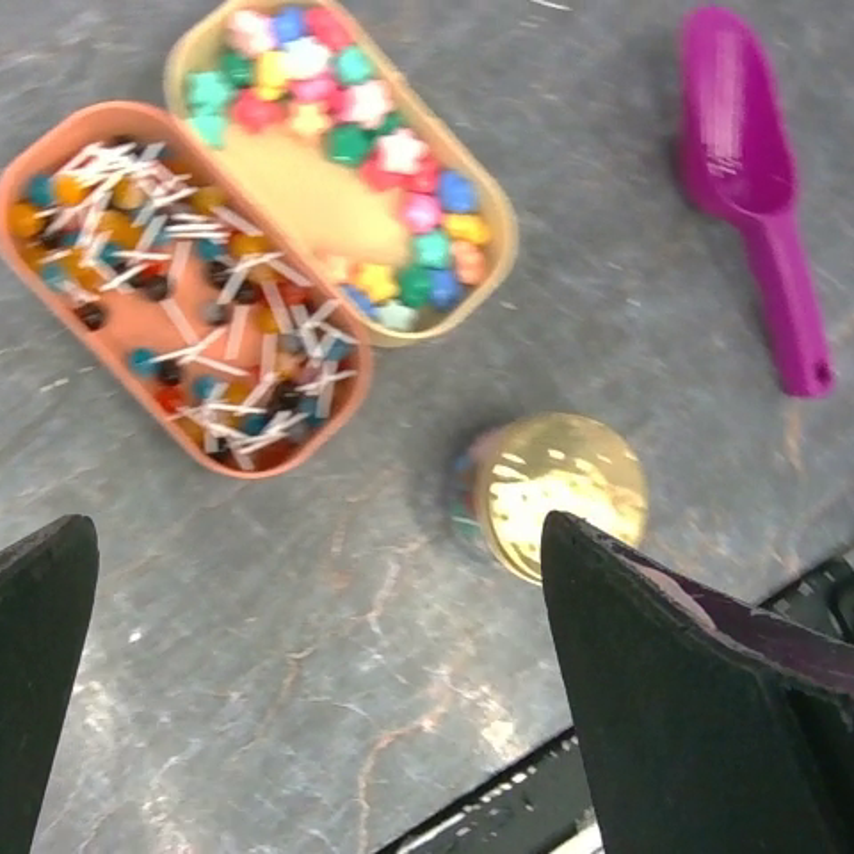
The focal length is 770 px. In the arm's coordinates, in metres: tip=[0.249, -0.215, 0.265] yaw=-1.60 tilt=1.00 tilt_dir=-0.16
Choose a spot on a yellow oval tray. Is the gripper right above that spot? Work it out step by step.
Yellow oval tray: at (310, 191)
Spot straight below the gripper: (225, 517)
Offset right in the image: about 0.042 m
Offset up in the image: about 0.172 m
Image right, in the arm's axes = (cos(yaw), sin(yaw)) = (cos(-1.60), sin(-1.60)) = (-0.029, -1.000)
Image up, in the arm's axes = (-sin(yaw), cos(yaw)) = (1.000, -0.029)
Move = offset right * image right + offset up * image up = 0.042 * (-0.029, -1.000) + 0.172 * (1.000, -0.029) = (0.171, -0.047) m
Goal = tip + move = (0.249, -0.215) + (0.171, -0.047) = (0.420, -0.262) m
Distance to move = sqrt(0.171^2 + (-0.047)^2) = 0.177 m
Lined up (within 0.02 m)? 0.177 >= 0.02, so no
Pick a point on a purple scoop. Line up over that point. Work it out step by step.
Purple scoop: at (735, 143)
Spot straight below the gripper: (225, 517)
Offset right in the image: about 0.289 m
Offset up in the image: about 0.213 m
Image right, in the arm's axes = (cos(yaw), sin(yaw)) = (cos(-1.60), sin(-1.60)) = (-0.029, -1.000)
Image up, in the arm's axes = (-sin(yaw), cos(yaw)) = (1.000, -0.029)
Move = offset right * image right + offset up * image up = 0.289 * (-0.029, -1.000) + 0.213 * (1.000, -0.029) = (0.205, -0.295) m
Goal = tip + move = (0.249, -0.215) + (0.205, -0.295) = (0.454, -0.510) m
Distance to move = sqrt(0.205^2 + (-0.295)^2) = 0.359 m
Lined up to begin with (within 0.02 m)? 0.359 >= 0.02, so no
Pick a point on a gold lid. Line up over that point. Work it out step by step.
Gold lid: at (561, 463)
Spot straight below the gripper: (225, 517)
Offset right in the image: about 0.151 m
Offset up in the image: about 0.023 m
Image right, in the arm's axes = (cos(yaw), sin(yaw)) = (cos(-1.60), sin(-1.60)) = (-0.029, -1.000)
Image up, in the arm's axes = (-sin(yaw), cos(yaw)) = (1.000, -0.029)
Move = offset right * image right + offset up * image up = 0.151 * (-0.029, -1.000) + 0.023 * (1.000, -0.029) = (0.019, -0.152) m
Goal = tip + move = (0.249, -0.215) + (0.019, -0.152) = (0.268, -0.367) m
Distance to move = sqrt(0.019^2 + (-0.152)^2) = 0.153 m
Lined up to begin with (within 0.02 m)? 0.153 >= 0.02, so no
